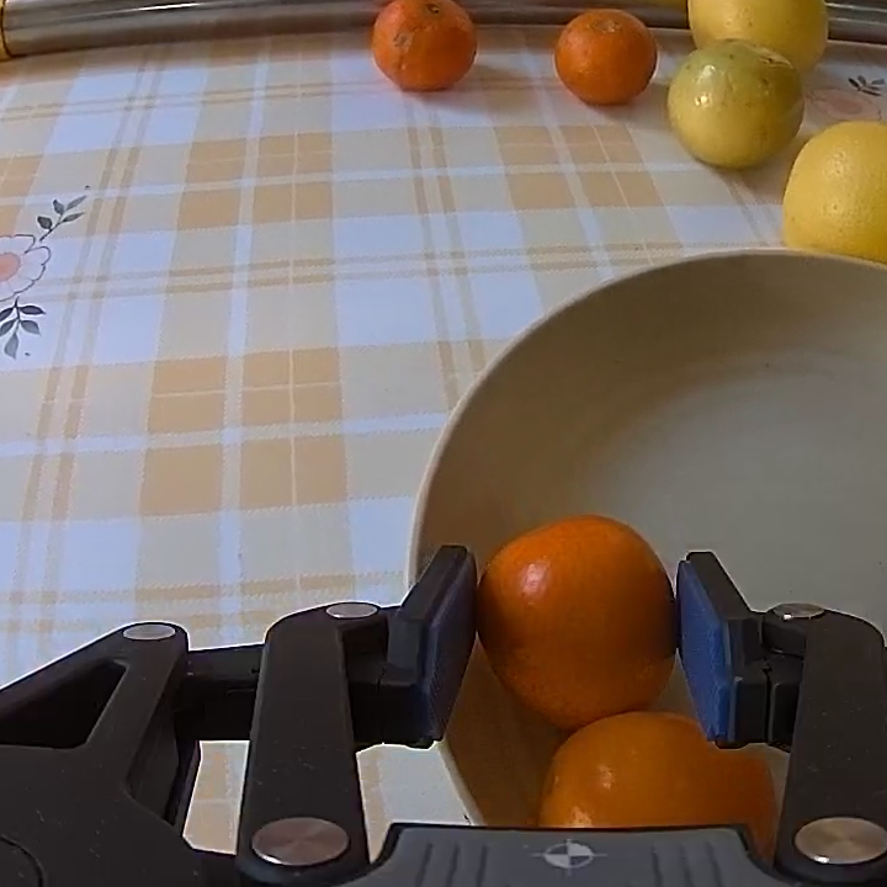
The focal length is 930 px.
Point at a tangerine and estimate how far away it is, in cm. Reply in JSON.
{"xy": [577, 610], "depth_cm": 13.5}
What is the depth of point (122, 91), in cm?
30.8
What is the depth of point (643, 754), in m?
0.127
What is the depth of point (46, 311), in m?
0.228
